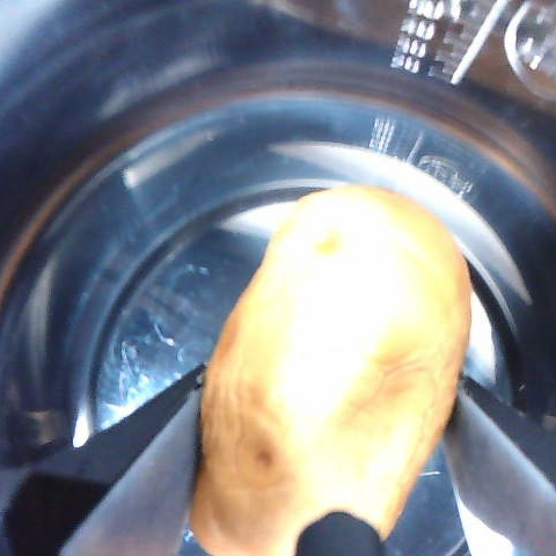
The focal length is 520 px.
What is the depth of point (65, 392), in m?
0.158
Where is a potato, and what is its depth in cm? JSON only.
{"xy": [335, 371], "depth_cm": 9.4}
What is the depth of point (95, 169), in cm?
13.8
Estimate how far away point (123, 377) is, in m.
0.167
